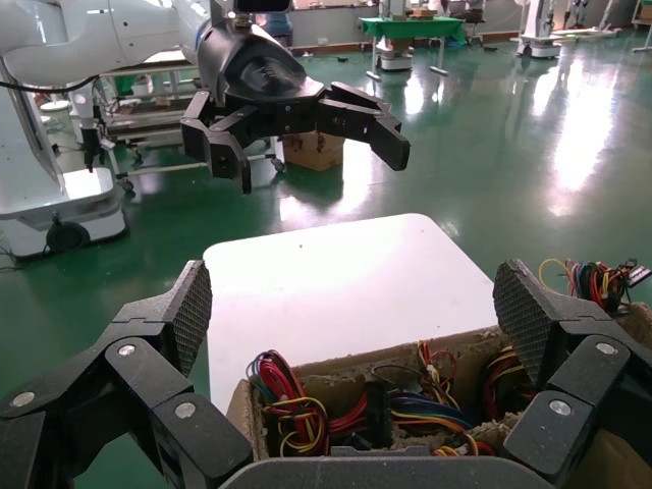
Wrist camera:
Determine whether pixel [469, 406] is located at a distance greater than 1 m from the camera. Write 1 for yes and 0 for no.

0

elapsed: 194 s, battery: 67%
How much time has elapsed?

194 s

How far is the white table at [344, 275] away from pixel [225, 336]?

~0.28 m

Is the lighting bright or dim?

Bright, with glare on the floor

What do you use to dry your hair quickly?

A hair dryer

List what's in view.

Black grippers, a white robot arm, a white table, cardboard boxes, bundled wires, a green floor and a green-covered table.

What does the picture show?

A gripper's black fingers are over a cardboard box of colorful wires by a white table, with another robot arm and gripper across from it in a green-floored workspace.

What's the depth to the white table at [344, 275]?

~0.94 m

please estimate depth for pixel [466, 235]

~2.38 m

